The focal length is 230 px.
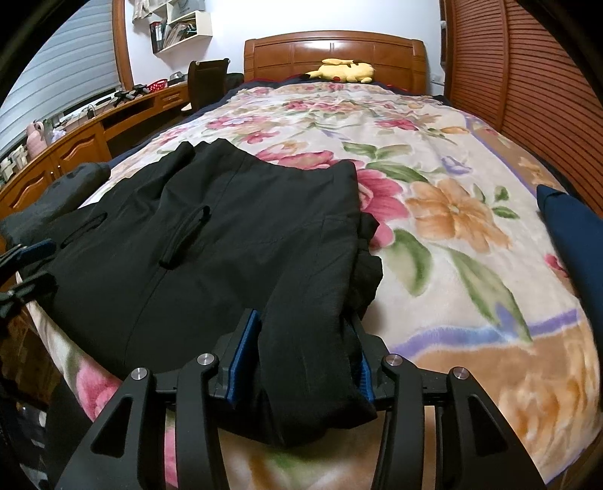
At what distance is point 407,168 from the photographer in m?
0.312

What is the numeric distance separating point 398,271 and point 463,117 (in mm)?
661

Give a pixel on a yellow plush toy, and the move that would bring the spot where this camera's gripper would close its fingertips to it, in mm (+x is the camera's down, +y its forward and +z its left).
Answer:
(345, 69), offset (-1138, 974, -268)

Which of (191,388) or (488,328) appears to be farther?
(488,328)

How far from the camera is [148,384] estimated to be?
0.060 metres

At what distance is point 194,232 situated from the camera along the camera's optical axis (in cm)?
19.3

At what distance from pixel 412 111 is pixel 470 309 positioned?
776 mm

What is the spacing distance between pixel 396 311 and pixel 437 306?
3.0cm

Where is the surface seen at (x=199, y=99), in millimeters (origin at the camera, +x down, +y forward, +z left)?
(-840, 1017, 549)

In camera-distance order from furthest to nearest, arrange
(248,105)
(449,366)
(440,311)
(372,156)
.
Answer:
1. (248,105)
2. (372,156)
3. (440,311)
4. (449,366)

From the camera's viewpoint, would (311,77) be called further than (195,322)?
Yes

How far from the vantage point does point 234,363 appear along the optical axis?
7.8 centimetres

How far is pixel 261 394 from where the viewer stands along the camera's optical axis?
0.082 metres

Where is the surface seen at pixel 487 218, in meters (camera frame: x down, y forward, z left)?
(-0.043, 0.221, -0.225)

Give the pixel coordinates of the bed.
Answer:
[433, 210]

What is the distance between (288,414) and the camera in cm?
7.2

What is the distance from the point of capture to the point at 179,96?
4.066 ft

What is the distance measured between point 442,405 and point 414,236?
156 mm

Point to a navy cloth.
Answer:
(573, 234)

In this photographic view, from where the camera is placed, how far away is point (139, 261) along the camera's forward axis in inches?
6.76

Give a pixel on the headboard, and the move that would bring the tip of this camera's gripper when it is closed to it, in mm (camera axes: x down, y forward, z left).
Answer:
(335,49), offset (-1383, 1004, -228)
